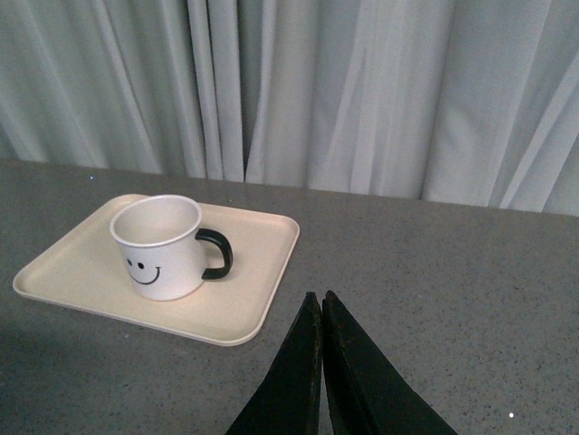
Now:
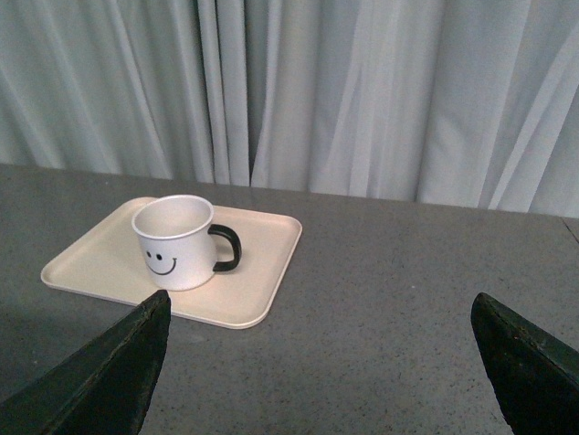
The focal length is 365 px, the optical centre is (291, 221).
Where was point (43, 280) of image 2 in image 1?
[15, 288]
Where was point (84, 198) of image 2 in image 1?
[66, 195]
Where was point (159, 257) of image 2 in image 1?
[141, 265]
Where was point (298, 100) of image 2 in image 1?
[295, 90]
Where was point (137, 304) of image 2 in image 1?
[117, 319]
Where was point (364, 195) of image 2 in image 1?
[367, 191]
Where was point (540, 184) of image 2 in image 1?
[556, 182]
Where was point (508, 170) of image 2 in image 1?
[522, 167]
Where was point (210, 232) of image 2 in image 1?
[197, 238]
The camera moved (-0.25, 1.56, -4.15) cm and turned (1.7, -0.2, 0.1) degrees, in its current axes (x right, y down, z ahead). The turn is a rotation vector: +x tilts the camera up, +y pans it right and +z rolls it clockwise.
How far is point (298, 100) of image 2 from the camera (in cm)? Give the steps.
Match in image 1: (295, 90)
Lens distortion: small
With the camera's turn undone = (295, 90) rotated by (-1.7, 0.2, -0.1) degrees = (296, 102)
Parallax in x = 296 - 298 = -2 px, too small to triangulate
Depth by eye ≈ 59.1 cm
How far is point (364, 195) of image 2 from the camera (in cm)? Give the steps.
Match in image 1: (367, 191)
Lens distortion: small
With the camera's turn undone = (367, 191) rotated by (-1.7, 0.2, -0.1) degrees = (368, 202)
Parallax in y = 202 - 195 = 7 px, too small to triangulate
Depth by eye ≈ 64.6 cm
